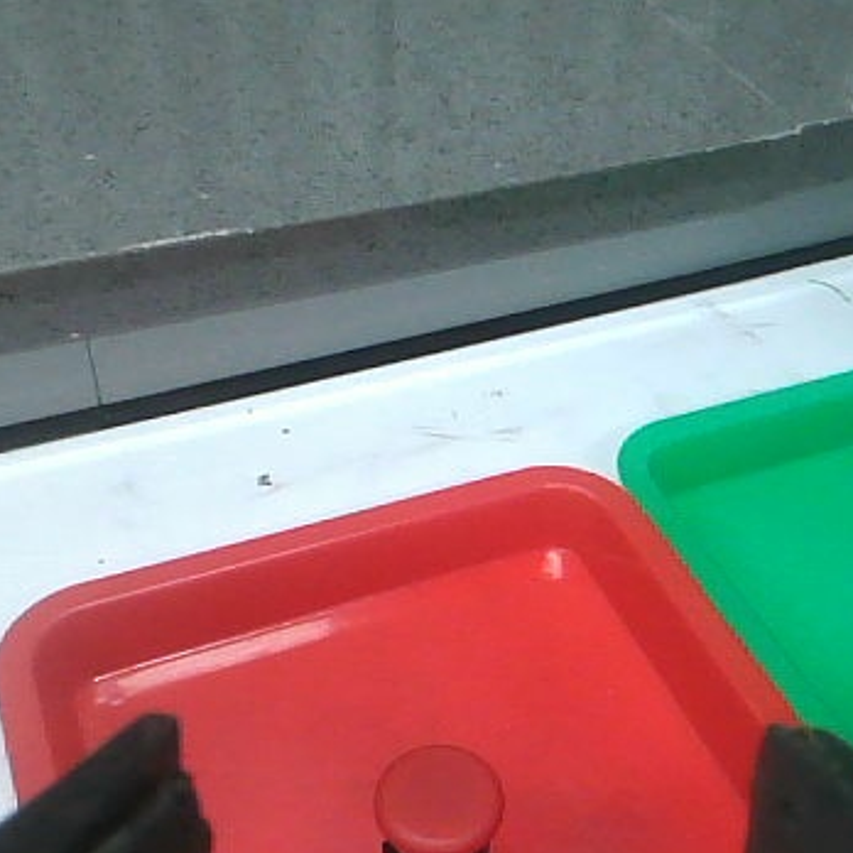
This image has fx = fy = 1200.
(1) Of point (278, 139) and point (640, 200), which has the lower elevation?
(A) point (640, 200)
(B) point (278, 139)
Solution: A
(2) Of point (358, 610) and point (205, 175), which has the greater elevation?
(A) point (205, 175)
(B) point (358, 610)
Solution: A
